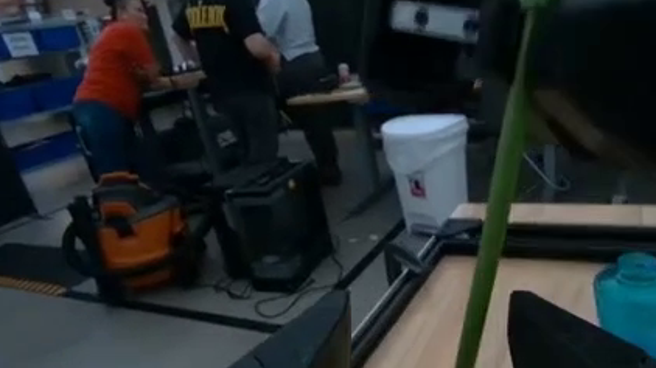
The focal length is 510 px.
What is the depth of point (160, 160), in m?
3.361
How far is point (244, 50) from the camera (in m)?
2.740
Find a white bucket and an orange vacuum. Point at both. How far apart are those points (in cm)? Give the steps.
White bucket: at (423, 171), depth ≈ 248.5 cm
Orange vacuum: at (132, 233), depth ≈ 244.4 cm
Difference in the image plane ≈ 145.1 cm
Depth difference = 248.5 − 244.4 = 4.1 cm
Distance = √(difference in the image plane² + depth difference²) = √(145.1² + 4.1²) = 145.2 cm
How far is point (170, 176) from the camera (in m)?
3.216
